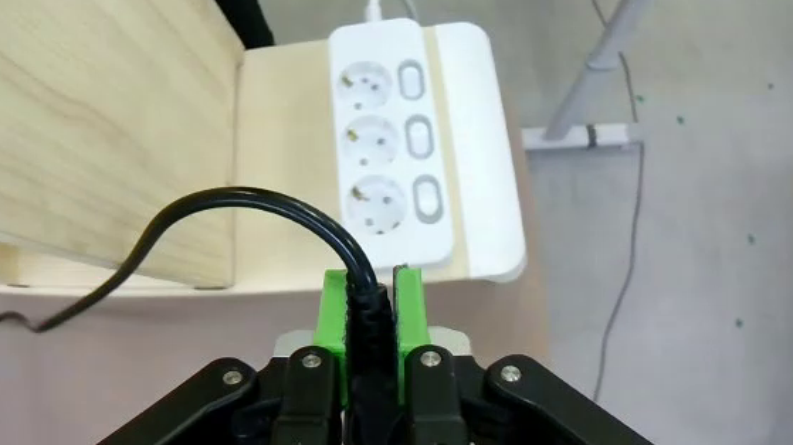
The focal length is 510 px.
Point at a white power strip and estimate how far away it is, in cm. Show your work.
Pixel: (395, 201)
Opposite edges: (336, 149), (439, 140)
Apparent size = √((439 − 336)² + (149 − 140)²) = 103 px
Physical size ≈ 6.7 cm
Distance = focal length × physical size / apparent size = 510 × 6.7 / 103 = 33.2 cm
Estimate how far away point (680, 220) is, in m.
1.222
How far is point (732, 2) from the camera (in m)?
1.404
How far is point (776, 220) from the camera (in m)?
1.171
